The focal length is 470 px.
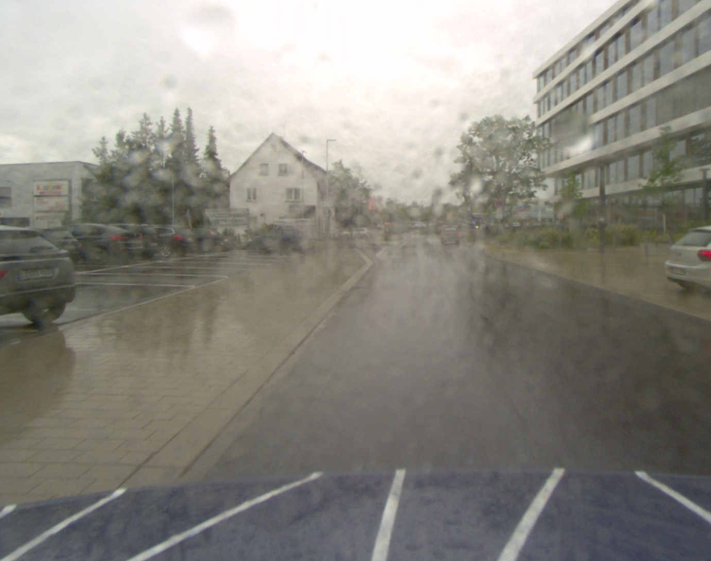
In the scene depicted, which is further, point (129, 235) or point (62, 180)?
point (62, 180)

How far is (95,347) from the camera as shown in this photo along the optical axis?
715 cm

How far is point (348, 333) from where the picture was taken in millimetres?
7938

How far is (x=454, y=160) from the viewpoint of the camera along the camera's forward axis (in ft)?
171

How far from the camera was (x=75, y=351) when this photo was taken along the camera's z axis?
6.87m

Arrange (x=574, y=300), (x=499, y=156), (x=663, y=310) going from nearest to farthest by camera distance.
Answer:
(x=663, y=310)
(x=574, y=300)
(x=499, y=156)

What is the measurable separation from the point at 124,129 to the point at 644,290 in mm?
60787

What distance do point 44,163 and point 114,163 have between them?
18.0 m

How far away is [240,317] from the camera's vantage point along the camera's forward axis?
9.24 m

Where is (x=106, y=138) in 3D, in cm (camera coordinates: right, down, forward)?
(-2997, -1749, 5904)

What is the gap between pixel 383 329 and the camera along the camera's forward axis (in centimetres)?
806

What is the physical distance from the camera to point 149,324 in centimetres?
865

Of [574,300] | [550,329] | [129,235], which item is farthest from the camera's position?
[129,235]

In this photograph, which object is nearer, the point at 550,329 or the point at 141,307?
the point at 550,329

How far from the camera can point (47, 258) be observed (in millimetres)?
7330

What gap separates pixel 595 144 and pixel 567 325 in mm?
54099

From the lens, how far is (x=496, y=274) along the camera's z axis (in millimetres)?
28716

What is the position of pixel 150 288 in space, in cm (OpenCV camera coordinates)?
(-533, 15, 1310)

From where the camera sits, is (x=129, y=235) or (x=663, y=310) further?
(x=129, y=235)

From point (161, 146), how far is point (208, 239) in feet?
104

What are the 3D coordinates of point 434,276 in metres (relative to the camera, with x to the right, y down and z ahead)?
(2.82, -0.19, 16.08)

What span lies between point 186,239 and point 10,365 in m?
18.8

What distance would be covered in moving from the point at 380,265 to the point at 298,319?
1245 cm
